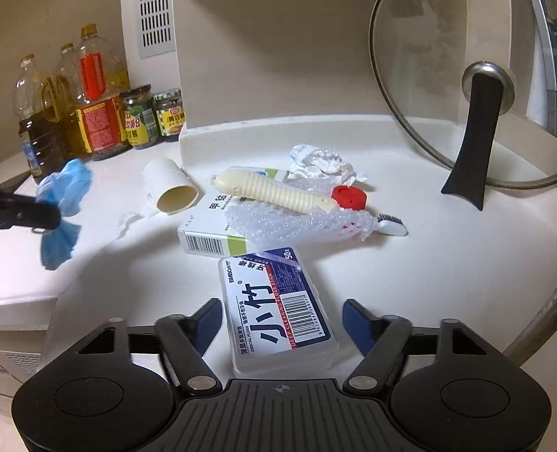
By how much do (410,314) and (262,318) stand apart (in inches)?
4.16

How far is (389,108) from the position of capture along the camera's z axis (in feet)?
1.24

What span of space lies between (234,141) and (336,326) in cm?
27.7

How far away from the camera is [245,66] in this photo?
1.018ft

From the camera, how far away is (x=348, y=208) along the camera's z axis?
0.23 meters

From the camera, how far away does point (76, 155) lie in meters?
0.46

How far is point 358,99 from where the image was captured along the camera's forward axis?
0.36 m

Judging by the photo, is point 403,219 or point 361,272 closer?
point 361,272

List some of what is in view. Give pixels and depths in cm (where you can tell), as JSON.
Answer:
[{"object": "glass pot lid", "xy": [473, 101]}, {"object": "clear dental floss box", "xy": [276, 307]}, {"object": "red cap", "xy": [349, 197], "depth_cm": 23.3}, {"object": "cream ribbed handle", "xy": [275, 193], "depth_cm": 22.4}, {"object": "white medicine box", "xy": [212, 228], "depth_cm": 21.5}, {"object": "cardboard tube", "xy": [170, 191], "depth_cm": 28.7}]

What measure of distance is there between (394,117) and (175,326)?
42.7 cm

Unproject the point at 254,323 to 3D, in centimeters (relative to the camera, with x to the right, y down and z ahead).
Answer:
(-1.2, 5.0, 13.4)

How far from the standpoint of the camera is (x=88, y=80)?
37.2 cm

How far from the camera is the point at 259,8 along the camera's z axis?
0.27 m

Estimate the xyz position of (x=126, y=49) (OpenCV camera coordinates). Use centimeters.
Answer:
(-31.3, -37.0, 41.6)

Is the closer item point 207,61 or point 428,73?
point 207,61

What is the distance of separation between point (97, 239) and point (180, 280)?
13.2cm

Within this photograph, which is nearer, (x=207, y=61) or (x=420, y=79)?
(x=207, y=61)

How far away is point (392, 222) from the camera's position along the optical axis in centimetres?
23.4
